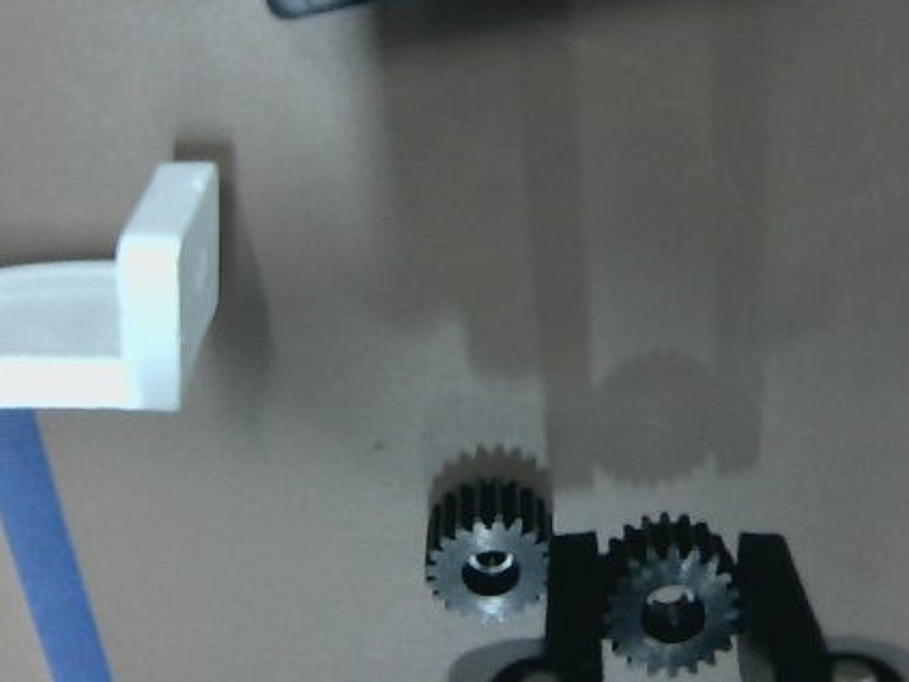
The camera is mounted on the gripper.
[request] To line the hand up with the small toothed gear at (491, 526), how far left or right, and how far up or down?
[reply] 2.8 centimeters left, 1.2 centimeters up
